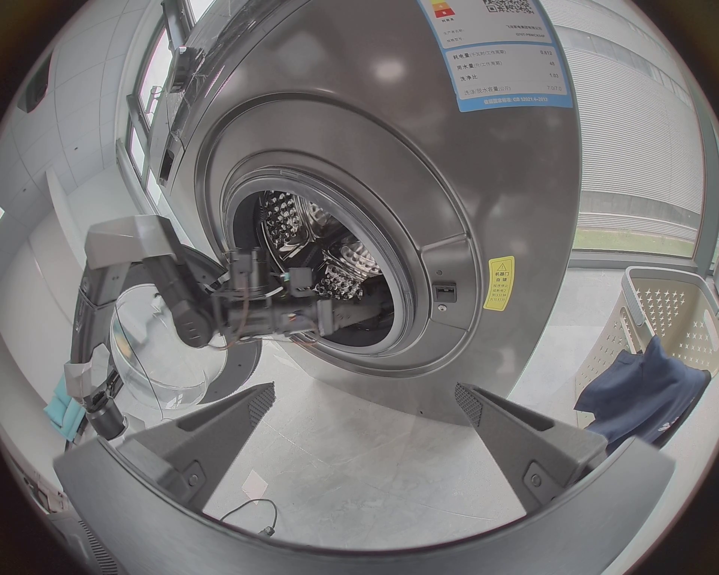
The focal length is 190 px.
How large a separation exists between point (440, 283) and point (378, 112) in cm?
14.3

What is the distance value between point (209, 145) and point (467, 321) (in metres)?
0.352

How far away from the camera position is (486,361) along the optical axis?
0.654 feet

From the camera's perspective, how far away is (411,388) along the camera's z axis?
0.342 m

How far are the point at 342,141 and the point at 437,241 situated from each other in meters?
0.104

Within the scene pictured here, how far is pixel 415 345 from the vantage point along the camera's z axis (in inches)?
9.82

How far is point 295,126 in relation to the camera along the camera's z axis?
0.123 meters

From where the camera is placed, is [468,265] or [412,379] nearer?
[468,265]

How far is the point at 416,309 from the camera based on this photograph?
20.6cm

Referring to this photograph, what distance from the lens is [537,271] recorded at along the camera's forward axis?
0.111 m

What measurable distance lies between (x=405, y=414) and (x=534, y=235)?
55.7 cm

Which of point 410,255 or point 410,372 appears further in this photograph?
point 410,372

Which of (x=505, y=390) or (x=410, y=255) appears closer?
(x=410, y=255)

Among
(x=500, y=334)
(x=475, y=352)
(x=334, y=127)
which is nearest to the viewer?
(x=334, y=127)

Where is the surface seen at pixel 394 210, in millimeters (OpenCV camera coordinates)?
(27, -59, 145)

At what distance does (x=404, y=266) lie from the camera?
0.577 ft

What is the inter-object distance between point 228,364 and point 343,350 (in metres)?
0.300

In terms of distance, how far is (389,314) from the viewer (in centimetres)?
34.0

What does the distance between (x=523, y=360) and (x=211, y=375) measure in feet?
1.943

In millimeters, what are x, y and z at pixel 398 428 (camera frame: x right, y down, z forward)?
(107, 394, 461)

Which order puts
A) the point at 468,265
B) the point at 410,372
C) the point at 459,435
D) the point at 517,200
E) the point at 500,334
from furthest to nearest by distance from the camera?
the point at 459,435 > the point at 410,372 > the point at 500,334 > the point at 468,265 > the point at 517,200

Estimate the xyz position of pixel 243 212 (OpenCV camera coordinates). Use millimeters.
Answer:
(-172, -110, 251)

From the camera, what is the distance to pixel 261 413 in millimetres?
77
